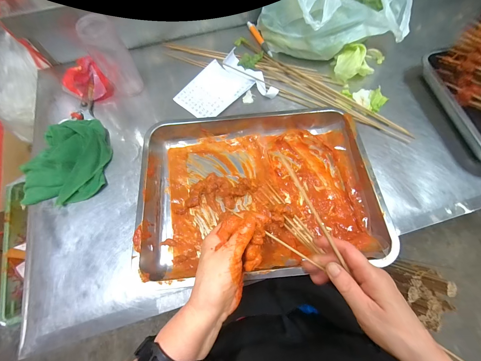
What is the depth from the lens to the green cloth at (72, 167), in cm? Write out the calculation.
Edges: (23, 164), (107, 164)
Physical span across the view ~ 15.5 cm
Apparent span = 107 - 23 = 84 px
Focal length ~ 230 px
Depth = focal length * physical span / apparent span = 230 * 15.5 / 84 = 42.4 cm
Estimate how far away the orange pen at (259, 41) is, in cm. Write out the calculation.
Edges: (247, 21), (271, 57)
Physical span across the view ~ 10.7 cm
Apparent span = sqrt((271 - 247)**2 + (57 - 21)**2) = 43 px
Depth = focal length * physical span / apparent span = 230 * 10.7 / 43 = 57.2 cm
